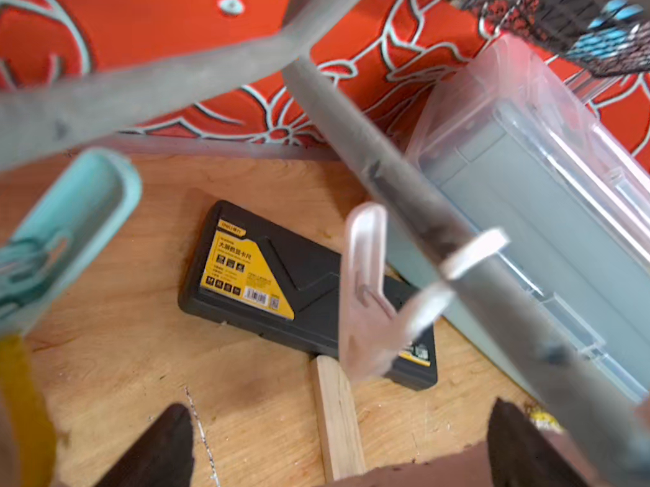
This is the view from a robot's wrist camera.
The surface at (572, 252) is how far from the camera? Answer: The camera is 14.6 inches from the surface at (572, 252).
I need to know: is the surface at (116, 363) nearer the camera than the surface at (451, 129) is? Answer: yes
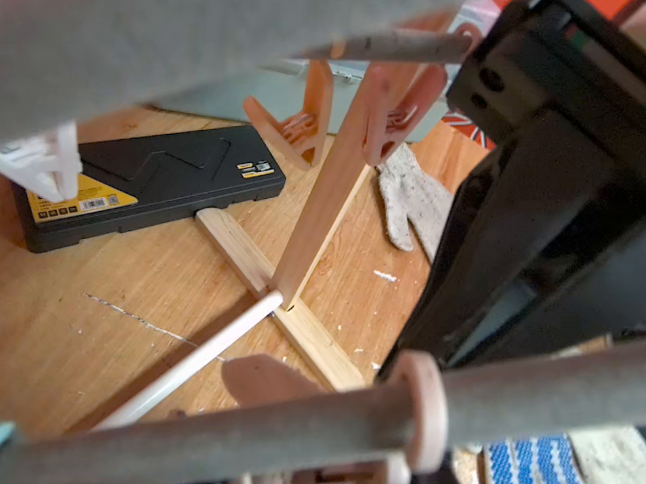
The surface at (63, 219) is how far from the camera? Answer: The camera is 13.9 inches from the surface at (63, 219).
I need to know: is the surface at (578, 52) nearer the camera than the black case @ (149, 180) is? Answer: yes
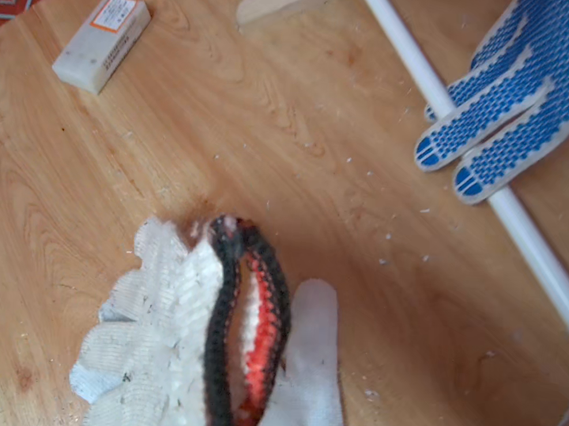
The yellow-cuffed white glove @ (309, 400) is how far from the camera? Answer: The camera is 9.2 inches from the yellow-cuffed white glove @ (309, 400).
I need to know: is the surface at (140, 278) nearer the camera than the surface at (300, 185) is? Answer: yes
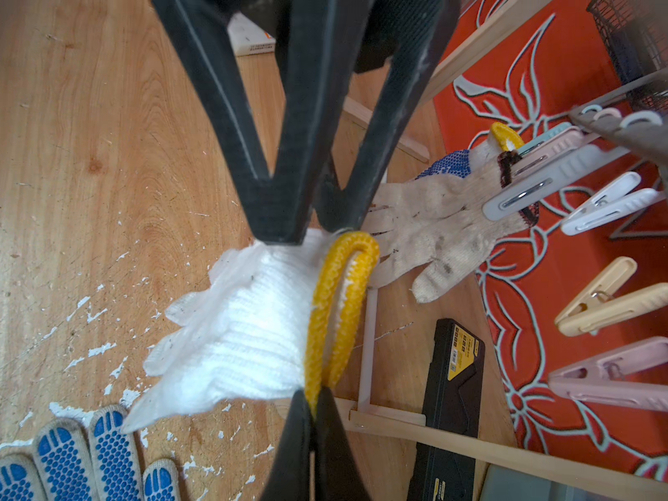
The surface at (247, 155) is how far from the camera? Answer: The camera is 2.9 inches from the surface at (247, 155).
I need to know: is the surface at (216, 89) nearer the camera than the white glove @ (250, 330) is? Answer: yes
